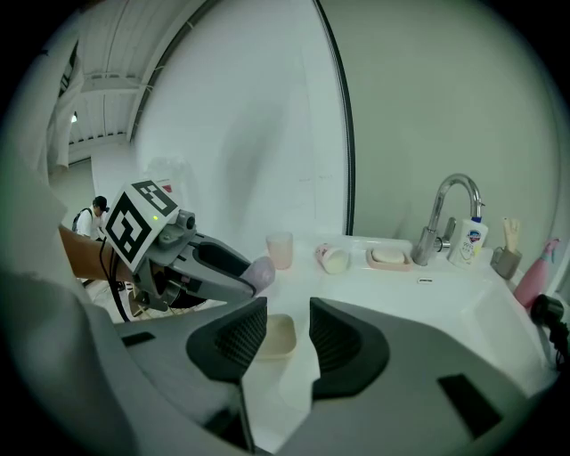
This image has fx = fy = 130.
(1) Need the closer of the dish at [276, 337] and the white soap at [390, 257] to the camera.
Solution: The dish.
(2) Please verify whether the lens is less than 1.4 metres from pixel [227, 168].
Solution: Yes.
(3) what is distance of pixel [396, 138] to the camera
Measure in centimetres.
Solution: 35.3 centimetres.
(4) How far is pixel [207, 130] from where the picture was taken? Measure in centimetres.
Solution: 56.7 centimetres or so.
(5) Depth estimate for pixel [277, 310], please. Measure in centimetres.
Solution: Depth: 26.9 centimetres.
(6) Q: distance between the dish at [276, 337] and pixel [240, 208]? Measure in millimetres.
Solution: They're about 569 millimetres apart.
